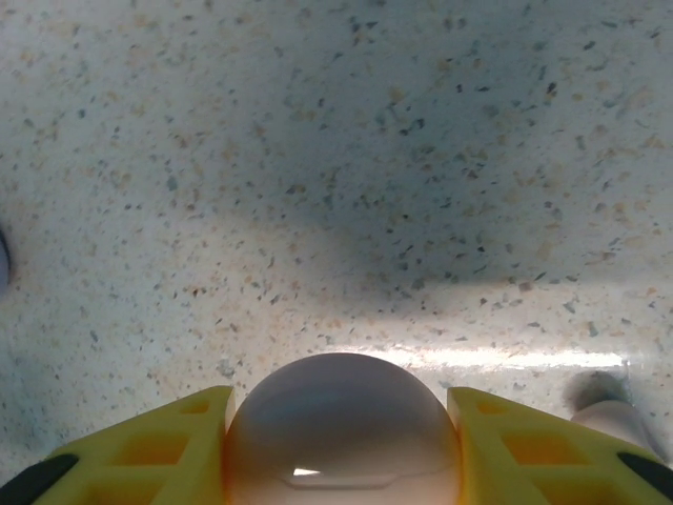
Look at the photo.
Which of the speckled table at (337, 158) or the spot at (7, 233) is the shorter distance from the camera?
the speckled table at (337, 158)
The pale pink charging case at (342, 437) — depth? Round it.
3 inches
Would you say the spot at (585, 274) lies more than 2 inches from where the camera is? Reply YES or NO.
YES
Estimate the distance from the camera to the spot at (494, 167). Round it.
4 inches
